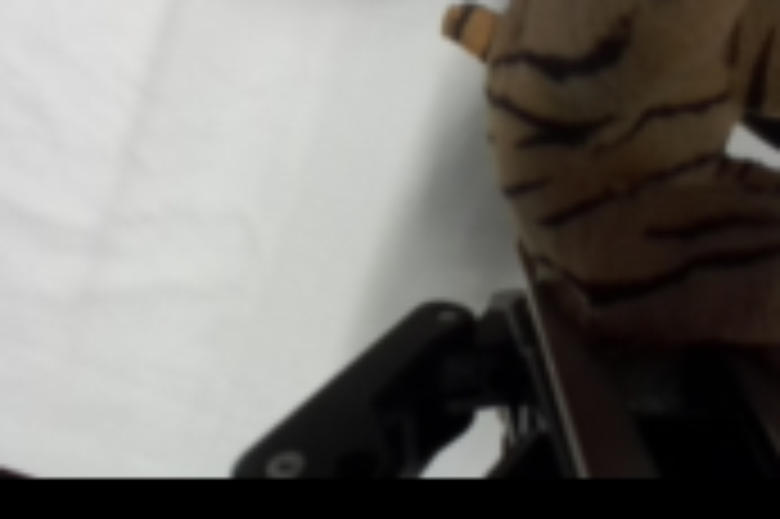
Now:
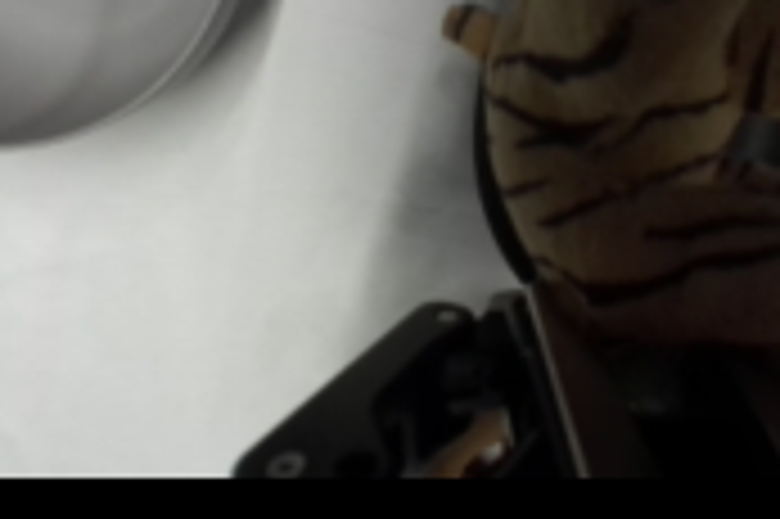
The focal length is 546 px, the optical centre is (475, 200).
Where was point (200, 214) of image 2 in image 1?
[430, 45]
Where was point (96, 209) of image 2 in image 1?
[350, 33]
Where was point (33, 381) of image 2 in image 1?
[279, 172]
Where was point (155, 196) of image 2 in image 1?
[397, 26]
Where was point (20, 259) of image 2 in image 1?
[284, 69]
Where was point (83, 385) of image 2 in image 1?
[316, 180]
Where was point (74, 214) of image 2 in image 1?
[332, 35]
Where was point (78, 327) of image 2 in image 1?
[320, 130]
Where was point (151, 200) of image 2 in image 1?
[393, 29]
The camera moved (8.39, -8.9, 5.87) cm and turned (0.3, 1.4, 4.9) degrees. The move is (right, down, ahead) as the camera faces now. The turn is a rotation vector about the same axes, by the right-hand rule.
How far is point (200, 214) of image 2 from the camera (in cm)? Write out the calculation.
Same point in image 1: (430, 45)
Lens distortion: small
Corrected for the turn = (430, 45) rotated by (-0.3, -1.4, -4.9) degrees = (404, 53)
Shift in x = 404 - 200 = 204 px
Pixels from centre = 404 - 475 = -71 px
Depth = (focal length × move right - pixels from centre × move ahead) / shift = (546 × 8.39 - (-71) × 5.87) / 204 = (4580.94 - (-416.77)) / 204 = 4997.71 / 204 = 24.5 cm
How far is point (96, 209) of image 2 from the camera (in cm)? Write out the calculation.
Same point in image 1: (350, 33)
Lens distortion: small
Corrected for the turn = (350, 33) rotated by (-0.3, -1.4, -4.9) degrees = (322, 47)
Shift in x = 322 - 96 = 226 px
Pixels from centre = 322 - 475 = -153 px
Depth = (focal length × move right - pixels from centre × move ahead) / shift = (546 × 8.39 - (-153) × 5.87) / 226 = (4580.94 - (-898.11)) / 226 = 5479.05 / 226 = 24.2 cm
